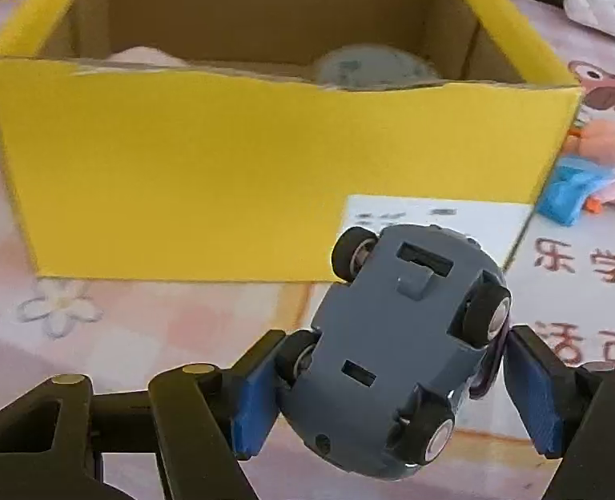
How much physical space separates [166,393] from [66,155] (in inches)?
6.16

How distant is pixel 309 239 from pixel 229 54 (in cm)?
21.1

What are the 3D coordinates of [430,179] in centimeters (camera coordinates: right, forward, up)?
(5.2, 24.8, 2.9)

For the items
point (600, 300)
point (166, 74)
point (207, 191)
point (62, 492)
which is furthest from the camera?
point (600, 300)

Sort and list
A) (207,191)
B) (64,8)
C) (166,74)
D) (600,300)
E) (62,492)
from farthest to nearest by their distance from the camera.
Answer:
(600,300)
(64,8)
(207,191)
(166,74)
(62,492)

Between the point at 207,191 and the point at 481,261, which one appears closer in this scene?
the point at 481,261

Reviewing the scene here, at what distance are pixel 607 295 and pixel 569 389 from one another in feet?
0.777

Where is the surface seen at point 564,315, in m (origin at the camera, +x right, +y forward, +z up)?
(0.132, 0.290, -0.036)

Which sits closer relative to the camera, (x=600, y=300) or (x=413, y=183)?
(x=413, y=183)

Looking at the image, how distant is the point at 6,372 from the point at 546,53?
27.9 cm

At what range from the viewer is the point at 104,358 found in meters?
0.249

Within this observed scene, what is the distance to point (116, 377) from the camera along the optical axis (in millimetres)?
244

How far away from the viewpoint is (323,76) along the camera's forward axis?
0.353m

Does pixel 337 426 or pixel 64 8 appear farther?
pixel 64 8

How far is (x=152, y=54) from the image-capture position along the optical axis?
283 mm

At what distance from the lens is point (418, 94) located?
0.708 ft

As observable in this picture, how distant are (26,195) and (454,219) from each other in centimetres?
19.0

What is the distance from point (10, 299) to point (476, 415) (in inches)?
8.67

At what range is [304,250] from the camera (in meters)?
0.274

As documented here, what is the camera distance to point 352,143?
0.760ft

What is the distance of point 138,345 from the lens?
0.255 meters

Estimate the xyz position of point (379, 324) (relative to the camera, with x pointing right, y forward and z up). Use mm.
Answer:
(15, 129, -16)

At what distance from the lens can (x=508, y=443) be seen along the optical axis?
9.33 inches
